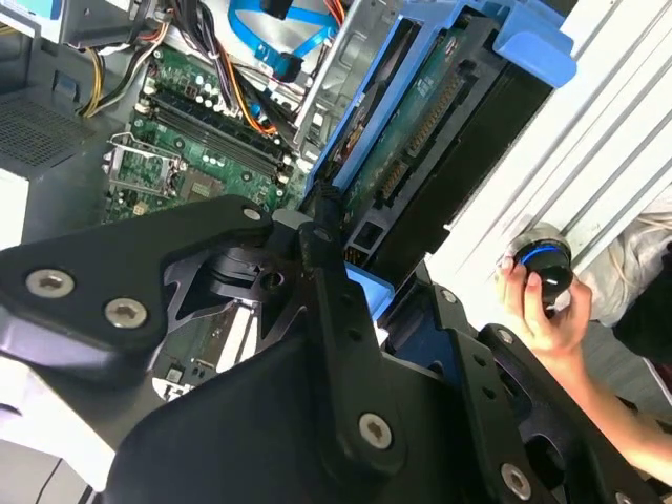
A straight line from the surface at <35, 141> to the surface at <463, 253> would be 44 centimetres long.
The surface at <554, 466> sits 9 centimetres from the camera.
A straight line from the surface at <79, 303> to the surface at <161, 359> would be 37 centimetres long.
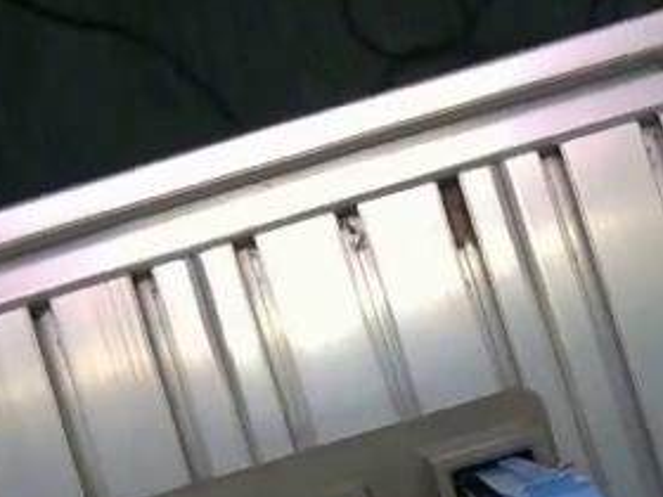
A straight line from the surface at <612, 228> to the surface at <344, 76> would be 91 centimetres long.
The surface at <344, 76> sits 124 centimetres from the camera.
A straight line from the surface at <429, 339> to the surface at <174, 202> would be 11 centimetres long.
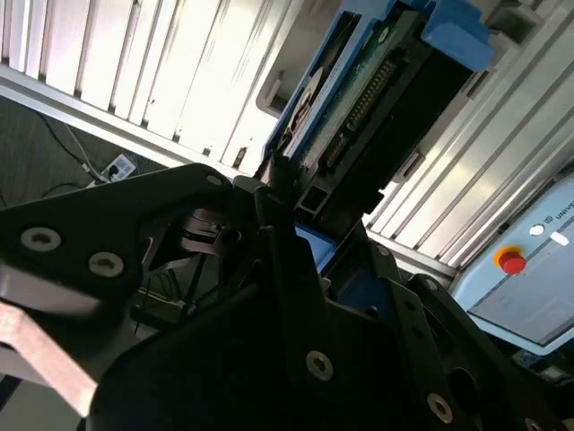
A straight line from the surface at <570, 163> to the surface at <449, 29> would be 47 centimetres long.
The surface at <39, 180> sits 142 centimetres from the camera.
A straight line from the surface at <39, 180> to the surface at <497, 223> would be 159 centimetres long.
